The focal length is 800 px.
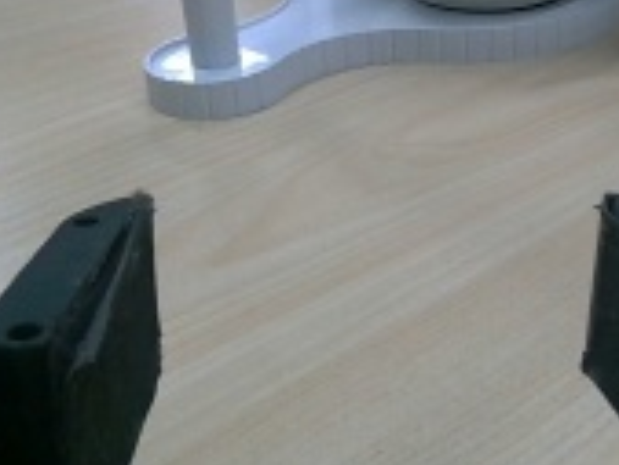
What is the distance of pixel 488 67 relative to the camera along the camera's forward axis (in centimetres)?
32.6

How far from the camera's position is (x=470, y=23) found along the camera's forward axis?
33.0 cm

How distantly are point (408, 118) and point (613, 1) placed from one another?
5.11 inches

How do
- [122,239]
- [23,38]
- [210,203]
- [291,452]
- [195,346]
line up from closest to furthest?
[122,239]
[291,452]
[195,346]
[210,203]
[23,38]

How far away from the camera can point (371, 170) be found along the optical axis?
0.261 meters

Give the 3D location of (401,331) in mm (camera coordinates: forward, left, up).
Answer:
(195, -22, -24)

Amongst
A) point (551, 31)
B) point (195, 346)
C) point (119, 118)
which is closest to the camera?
point (195, 346)

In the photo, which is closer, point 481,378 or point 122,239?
point 122,239

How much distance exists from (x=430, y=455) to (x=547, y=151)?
13.7 centimetres

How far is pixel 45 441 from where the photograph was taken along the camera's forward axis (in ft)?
0.236

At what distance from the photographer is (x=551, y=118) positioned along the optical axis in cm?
28.3

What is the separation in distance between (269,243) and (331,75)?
4.76 inches

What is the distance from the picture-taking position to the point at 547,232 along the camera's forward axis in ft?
0.743

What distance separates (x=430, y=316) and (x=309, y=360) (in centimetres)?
3.3

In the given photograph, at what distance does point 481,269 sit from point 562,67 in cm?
14.4

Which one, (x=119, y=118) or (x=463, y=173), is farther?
(x=119, y=118)

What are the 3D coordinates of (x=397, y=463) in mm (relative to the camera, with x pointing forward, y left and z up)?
(163, -18, -46)

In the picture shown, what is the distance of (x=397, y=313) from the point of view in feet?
0.660

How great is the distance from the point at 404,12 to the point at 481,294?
18.1 centimetres

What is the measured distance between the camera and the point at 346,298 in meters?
0.207

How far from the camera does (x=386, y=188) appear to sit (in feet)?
0.827

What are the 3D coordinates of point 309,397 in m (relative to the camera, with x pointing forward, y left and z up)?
(0.179, 0.000, -0.037)

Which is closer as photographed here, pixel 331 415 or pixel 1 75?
pixel 331 415
